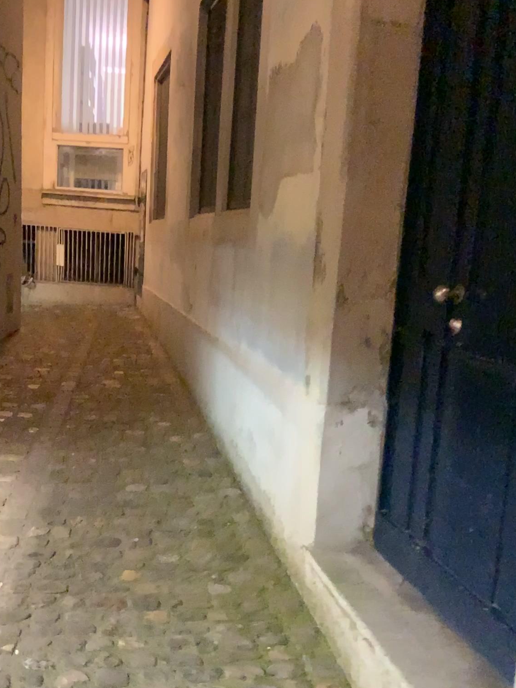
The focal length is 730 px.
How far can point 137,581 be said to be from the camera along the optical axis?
90.2 inches

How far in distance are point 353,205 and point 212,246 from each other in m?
1.84

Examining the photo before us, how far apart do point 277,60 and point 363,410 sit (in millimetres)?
1394

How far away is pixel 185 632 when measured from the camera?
2046 millimetres

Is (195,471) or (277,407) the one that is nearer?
(277,407)

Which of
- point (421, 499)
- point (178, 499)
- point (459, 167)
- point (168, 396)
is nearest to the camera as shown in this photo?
point (459, 167)

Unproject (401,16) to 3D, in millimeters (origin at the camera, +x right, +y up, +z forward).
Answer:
(404, 924, 2072)

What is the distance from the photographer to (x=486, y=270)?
1809 mm

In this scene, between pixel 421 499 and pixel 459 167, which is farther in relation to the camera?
pixel 421 499

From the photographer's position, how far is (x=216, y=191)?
4.37m

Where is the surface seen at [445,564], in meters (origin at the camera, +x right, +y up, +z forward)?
(0.50, -0.58, 1.92)

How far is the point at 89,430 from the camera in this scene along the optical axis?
11.7ft

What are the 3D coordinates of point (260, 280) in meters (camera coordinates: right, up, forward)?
(0.01, 0.26, 2.93)

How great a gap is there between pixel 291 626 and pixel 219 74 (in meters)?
3.30

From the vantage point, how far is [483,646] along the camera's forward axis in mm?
1715

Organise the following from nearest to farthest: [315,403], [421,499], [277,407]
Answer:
[421,499] → [315,403] → [277,407]

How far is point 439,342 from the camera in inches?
80.1

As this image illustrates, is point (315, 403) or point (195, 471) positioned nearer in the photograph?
point (315, 403)

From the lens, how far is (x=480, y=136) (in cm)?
184

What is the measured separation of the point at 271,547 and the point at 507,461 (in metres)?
1.14

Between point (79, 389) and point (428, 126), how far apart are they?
8.92 feet

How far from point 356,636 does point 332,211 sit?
1.19m

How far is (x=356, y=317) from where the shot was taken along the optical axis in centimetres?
220
